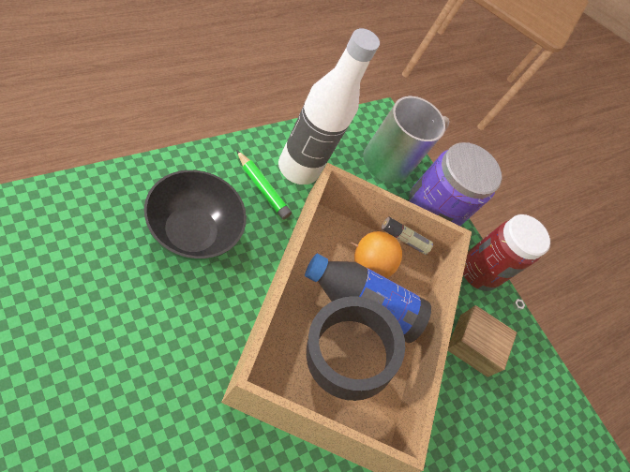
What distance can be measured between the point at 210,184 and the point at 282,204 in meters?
0.097

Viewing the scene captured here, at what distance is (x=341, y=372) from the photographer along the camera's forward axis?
65.8 centimetres

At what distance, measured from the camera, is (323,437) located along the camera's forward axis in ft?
1.900

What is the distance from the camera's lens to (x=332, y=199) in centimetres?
74.6

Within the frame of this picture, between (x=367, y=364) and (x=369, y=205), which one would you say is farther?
(x=369, y=205)

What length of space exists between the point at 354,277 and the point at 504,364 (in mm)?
219

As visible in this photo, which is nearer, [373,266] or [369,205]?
[373,266]

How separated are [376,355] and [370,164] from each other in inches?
10.83

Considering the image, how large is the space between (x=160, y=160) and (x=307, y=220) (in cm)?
21.3

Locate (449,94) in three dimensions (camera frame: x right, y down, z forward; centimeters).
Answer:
(56.4, -59.8, 243.8)

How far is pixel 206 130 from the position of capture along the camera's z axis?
1.943 meters

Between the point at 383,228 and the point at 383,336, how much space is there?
14.4 centimetres

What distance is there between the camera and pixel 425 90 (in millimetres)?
2401

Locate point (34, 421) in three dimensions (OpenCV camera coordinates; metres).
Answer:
(-0.270, 0.179, 0.532)

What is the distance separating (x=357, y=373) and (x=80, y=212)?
1.223 ft

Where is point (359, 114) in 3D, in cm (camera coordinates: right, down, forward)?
(6.7, -18.3, 86.7)

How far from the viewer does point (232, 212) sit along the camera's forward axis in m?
0.685

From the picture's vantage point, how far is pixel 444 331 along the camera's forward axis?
642 mm

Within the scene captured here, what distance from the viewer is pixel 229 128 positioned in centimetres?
197.9

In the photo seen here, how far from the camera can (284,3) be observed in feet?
7.820
